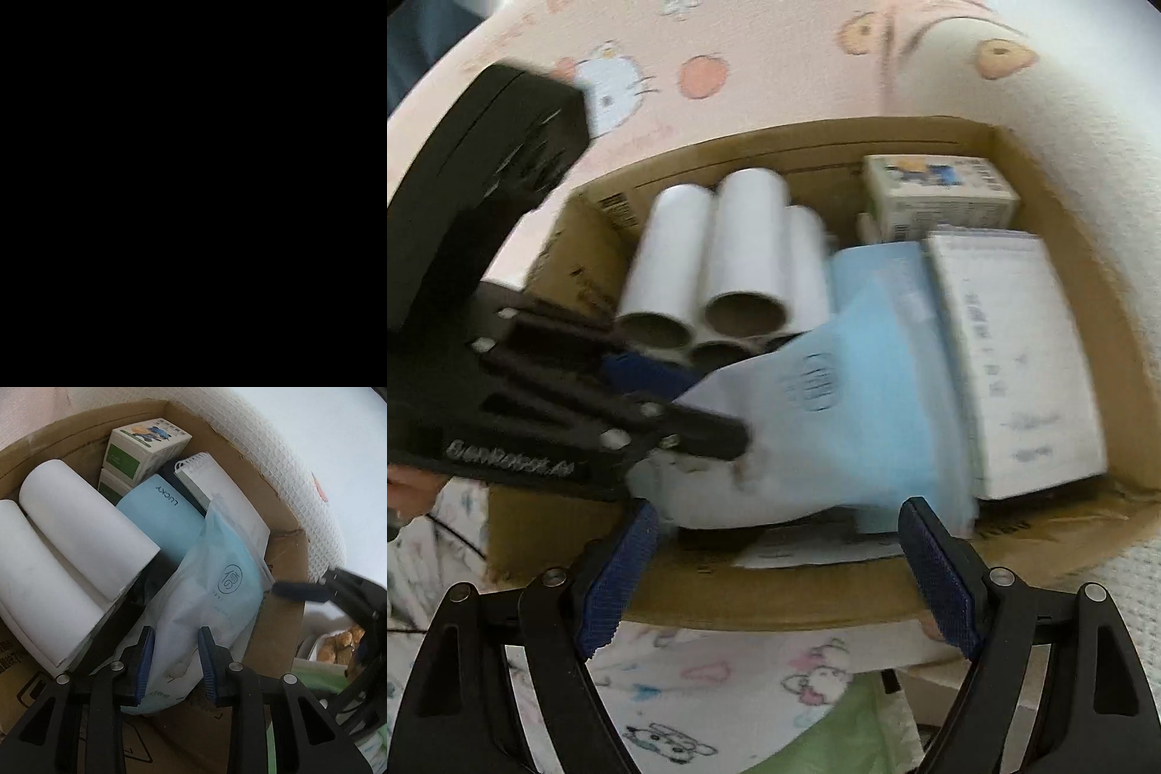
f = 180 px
Query: Given the spot at [256, 525] and the spiral notepad at pixel [212, 485], return the one farther from the camera.
[1] the spot at [256, 525]
[2] the spiral notepad at pixel [212, 485]
Result: 1
Query: Checking: how far is the open cardboard box at pixel [281, 625] from my camera right now?
[1] 0.084 m
[2] 0.162 m
Result: 2
Query: Find the depth of the spot at [211, 482].
[1] 0.405 m
[2] 0.176 m
[3] 0.267 m
[4] 0.613 m
Result: 2
Query: Roughly how far is the open cardboard box at pixel [281, 625] from the spot at [136, 512] in the actual scene?
[1] 0.175 m
[2] 0.338 m
Result: 1
Query: What's farther from the viewpoint: the spot at [228, 658] or the blue pouch at pixel [158, 518]?
[1] the blue pouch at pixel [158, 518]
[2] the spot at [228, 658]
Result: 1
Query: how much further is the spot at [226, 500] than the spot at [68, 529] from the cam
[1] 0.102 m
[2] 0.169 m
[3] 0.061 m
[4] 0.281 m
Result: 1
